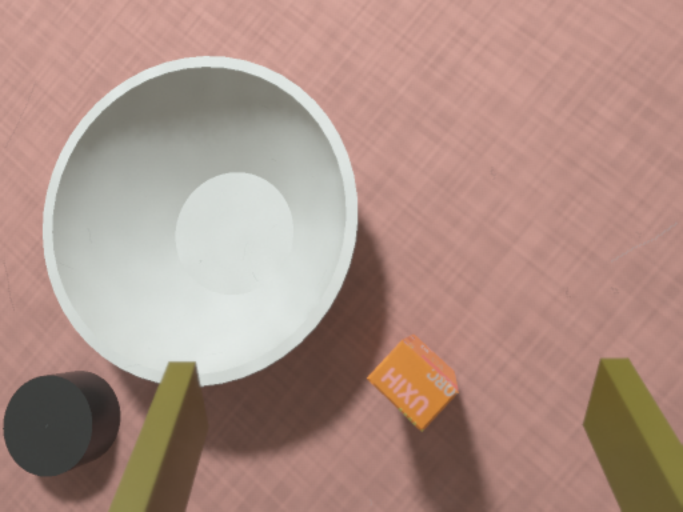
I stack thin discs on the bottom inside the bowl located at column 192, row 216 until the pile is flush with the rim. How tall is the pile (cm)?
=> 4.2
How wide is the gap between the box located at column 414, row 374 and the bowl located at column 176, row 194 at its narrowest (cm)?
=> 2.6
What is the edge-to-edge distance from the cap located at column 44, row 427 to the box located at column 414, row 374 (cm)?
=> 12.3
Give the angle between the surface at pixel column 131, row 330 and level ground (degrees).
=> 59
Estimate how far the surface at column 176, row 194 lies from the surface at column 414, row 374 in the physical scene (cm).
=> 14.3
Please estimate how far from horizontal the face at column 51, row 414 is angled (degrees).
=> 0
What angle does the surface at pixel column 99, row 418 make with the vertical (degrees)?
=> 0
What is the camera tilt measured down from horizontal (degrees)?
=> 78
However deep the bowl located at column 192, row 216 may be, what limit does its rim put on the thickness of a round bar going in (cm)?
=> 11.5
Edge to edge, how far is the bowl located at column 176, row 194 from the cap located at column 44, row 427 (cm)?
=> 3.5
